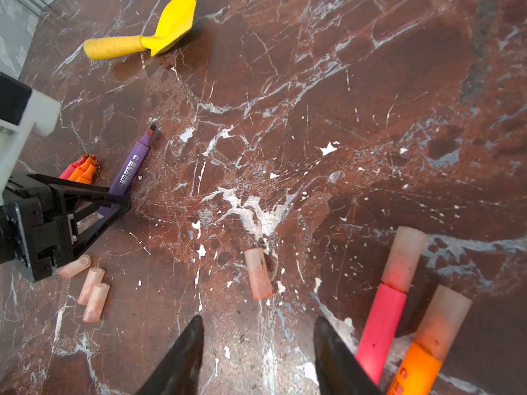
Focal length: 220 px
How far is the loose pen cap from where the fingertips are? approx. 3.1 inches
